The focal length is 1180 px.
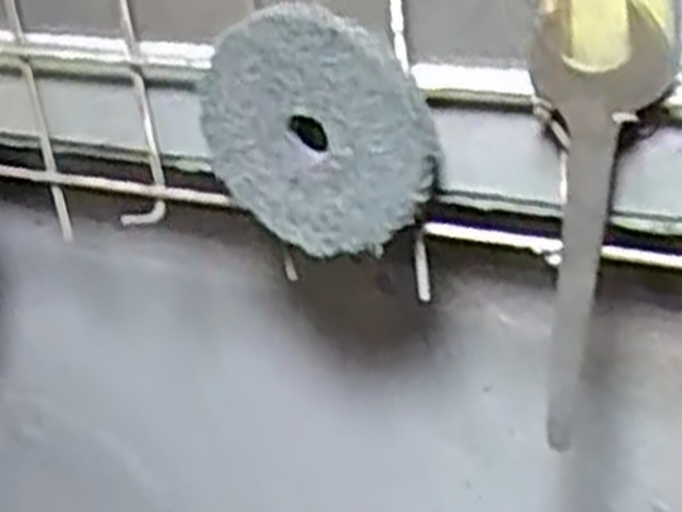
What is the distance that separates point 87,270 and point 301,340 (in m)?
0.126

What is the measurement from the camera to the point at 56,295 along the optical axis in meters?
0.623

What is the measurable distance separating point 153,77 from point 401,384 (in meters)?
0.181

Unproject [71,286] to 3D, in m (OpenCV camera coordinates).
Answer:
(-0.140, 0.016, 0.617)

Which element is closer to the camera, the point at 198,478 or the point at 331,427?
the point at 331,427

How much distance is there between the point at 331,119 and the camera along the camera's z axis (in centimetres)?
40.1

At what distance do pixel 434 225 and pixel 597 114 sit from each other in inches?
3.02

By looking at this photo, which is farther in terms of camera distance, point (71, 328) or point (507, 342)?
point (71, 328)

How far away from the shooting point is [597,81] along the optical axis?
35.8 cm

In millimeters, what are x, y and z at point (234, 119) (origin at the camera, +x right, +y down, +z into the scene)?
(-38, -49, 421)

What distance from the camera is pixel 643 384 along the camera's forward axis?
18.38 inches

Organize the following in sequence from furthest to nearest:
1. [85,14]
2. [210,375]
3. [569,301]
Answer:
[210,375] > [85,14] > [569,301]

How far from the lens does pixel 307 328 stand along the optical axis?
548 mm

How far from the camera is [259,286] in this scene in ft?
1.795

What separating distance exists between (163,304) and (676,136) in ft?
1.011

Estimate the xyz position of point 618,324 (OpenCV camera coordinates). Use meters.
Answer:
(0.107, 0.026, 0.454)

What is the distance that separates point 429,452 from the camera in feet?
1.807

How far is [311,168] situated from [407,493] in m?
0.220

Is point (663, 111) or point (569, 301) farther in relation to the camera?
point (569, 301)

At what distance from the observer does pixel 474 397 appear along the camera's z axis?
0.520m

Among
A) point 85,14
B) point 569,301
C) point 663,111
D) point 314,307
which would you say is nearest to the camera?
point 663,111

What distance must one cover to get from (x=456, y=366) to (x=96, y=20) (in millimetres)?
208

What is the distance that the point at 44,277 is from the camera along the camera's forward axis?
2.031 feet
